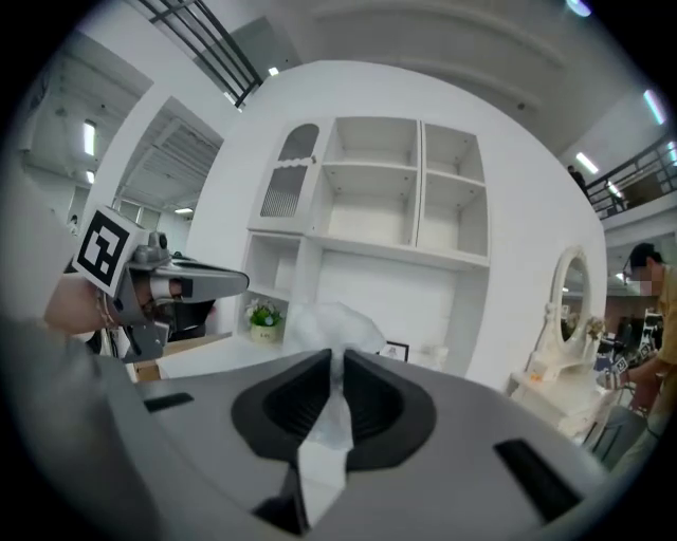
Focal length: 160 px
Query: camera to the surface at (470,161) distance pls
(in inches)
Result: Approximately 21.5 inches
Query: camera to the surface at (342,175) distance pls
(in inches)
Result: Approximately 25.9 inches
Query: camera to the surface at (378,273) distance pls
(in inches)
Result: Approximately 30.1 inches
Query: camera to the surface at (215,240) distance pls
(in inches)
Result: Approximately 39.4 inches
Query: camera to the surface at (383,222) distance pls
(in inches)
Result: Approximately 30.3 inches
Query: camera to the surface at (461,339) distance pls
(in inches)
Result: Approximately 20.9 inches
